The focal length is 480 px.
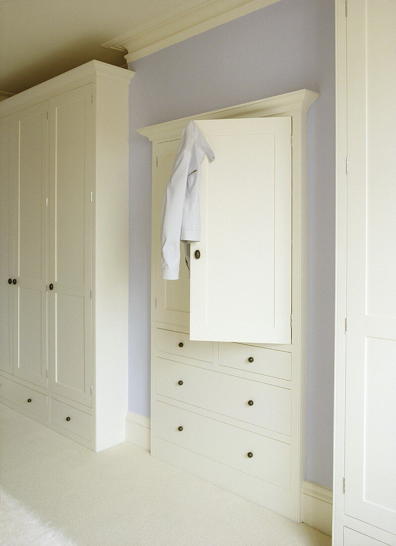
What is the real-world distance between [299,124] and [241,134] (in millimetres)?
284

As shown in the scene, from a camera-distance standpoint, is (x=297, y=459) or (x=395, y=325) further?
(x=297, y=459)

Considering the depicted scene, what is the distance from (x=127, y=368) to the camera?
3.37 meters

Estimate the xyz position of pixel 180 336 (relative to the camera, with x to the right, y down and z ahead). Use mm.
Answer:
(-105, 382, 2922)

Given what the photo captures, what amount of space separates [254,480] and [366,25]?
2.19 m

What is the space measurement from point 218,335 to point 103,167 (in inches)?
56.1

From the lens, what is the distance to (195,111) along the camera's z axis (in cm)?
290

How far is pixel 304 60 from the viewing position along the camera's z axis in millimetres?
2371

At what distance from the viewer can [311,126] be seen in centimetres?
235

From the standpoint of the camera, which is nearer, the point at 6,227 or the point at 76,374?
the point at 76,374

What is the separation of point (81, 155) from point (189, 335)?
1.42 metres

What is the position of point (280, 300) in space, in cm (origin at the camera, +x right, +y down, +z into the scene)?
(41, 13, 237)

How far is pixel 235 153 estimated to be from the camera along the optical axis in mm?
2406

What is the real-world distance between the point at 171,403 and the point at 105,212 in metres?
1.30

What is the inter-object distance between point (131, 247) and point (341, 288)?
1753 mm

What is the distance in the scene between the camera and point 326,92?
7.48 ft

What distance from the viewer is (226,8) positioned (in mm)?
2650

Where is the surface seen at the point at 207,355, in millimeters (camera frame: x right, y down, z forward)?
(54, 471, 2775)

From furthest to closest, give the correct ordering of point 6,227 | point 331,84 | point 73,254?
point 6,227 > point 73,254 > point 331,84

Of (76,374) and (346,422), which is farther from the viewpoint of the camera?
(76,374)

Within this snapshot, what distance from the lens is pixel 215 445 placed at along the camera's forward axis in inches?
108

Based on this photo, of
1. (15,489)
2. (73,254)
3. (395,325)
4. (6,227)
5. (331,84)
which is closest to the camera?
(395,325)

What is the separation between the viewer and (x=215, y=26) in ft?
9.02
